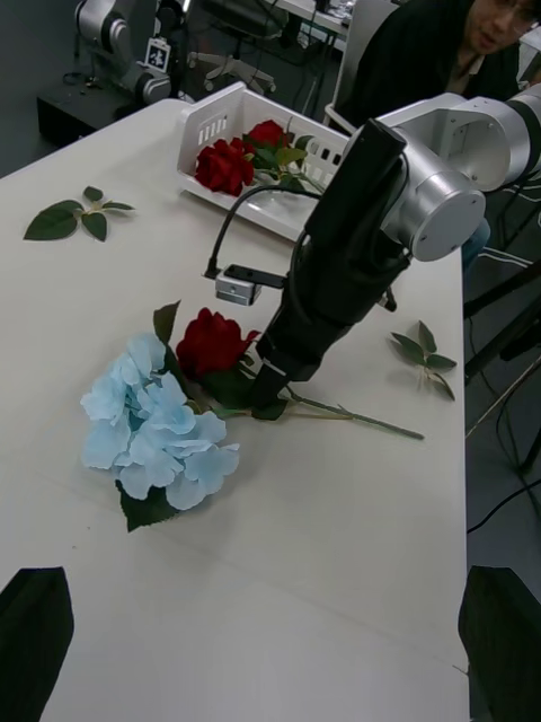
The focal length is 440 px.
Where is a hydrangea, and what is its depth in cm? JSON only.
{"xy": [158, 429], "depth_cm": 35.7}
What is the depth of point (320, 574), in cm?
39.9
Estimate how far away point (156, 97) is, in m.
2.122
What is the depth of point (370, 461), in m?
0.498
